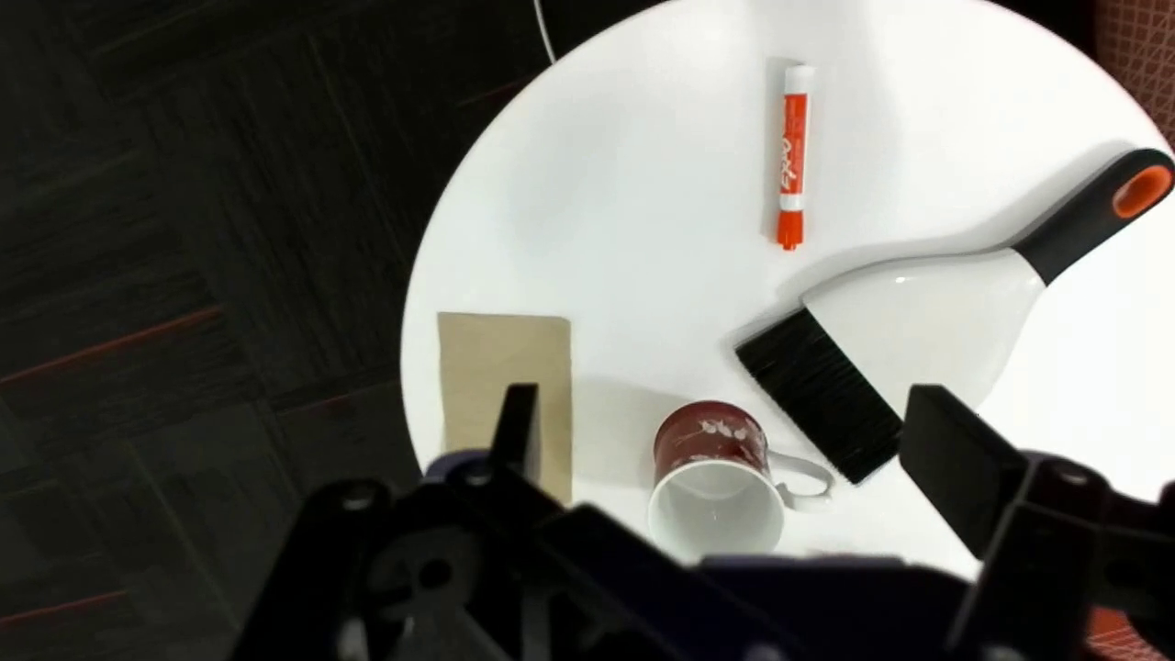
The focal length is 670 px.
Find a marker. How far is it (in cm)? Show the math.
Position in the image: (793, 151)
Edge pixels: (789, 250), (798, 65)
Apparent span = sqrt((798 - 789)**2 + (250 - 65)**2) = 185 px
Actual span ~ 12.0 cm
Distance from the camera = focal length * actual span / apparent span = 670 * 12.0 / 185 = 43.5 cm
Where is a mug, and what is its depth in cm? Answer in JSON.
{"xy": [710, 440], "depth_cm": 46.7}
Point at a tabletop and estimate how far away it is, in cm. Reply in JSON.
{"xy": [633, 220], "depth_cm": 48.8}
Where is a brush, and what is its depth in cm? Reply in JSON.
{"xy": [919, 331], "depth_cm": 46.7}
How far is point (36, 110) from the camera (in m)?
1.26
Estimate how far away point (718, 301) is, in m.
0.50
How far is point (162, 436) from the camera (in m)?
1.54
